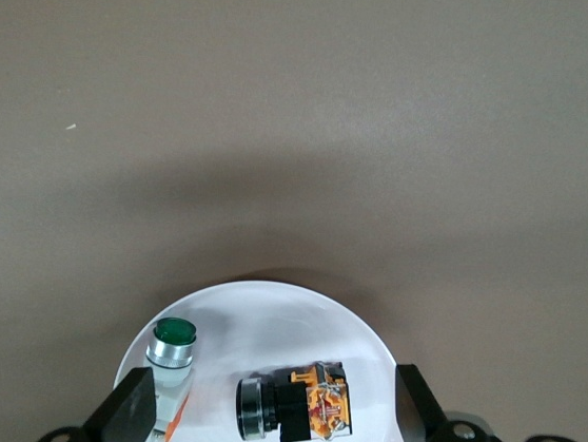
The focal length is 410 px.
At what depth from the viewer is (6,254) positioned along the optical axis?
260 millimetres

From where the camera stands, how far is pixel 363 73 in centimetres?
23.6

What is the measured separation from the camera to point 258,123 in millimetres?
243

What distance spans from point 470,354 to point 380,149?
145 millimetres

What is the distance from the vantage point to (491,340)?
0.846ft

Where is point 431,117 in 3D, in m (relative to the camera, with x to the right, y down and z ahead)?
(0.081, -0.061, 0.239)

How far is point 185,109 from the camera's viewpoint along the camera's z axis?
0.243m

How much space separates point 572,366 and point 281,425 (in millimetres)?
191

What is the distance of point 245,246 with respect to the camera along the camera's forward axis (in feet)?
0.834

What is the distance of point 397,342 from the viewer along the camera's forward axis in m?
0.261

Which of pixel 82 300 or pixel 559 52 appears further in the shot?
pixel 82 300

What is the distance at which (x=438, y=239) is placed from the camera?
0.819 feet

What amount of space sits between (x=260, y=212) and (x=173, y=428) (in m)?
0.141

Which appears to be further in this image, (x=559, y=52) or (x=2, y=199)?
(x=2, y=199)

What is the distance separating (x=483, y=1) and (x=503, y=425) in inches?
10.46

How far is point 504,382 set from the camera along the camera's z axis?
0.262m

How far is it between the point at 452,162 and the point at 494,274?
75mm

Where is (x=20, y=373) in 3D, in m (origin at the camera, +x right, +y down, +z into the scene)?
(-0.182, 0.102, 0.271)

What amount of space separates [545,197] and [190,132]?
0.715 ft

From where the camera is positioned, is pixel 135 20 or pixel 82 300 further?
pixel 82 300

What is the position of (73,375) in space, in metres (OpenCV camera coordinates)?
(-0.147, 0.102, 0.270)
